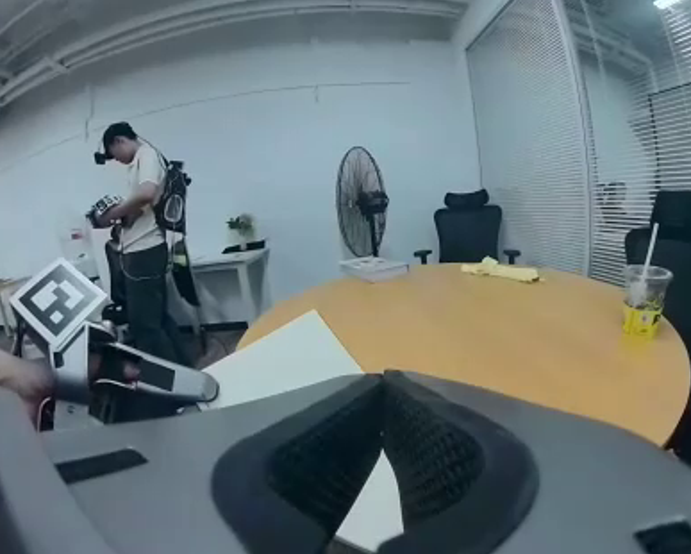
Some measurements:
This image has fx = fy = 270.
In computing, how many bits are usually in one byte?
Eight bits

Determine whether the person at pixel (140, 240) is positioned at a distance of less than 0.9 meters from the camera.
Nope

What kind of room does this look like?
An office or meeting room

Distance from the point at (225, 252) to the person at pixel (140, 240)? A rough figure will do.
0.9 meters

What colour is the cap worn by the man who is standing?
His cap is black.

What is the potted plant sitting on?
The potted plant is on a white table by the wall.

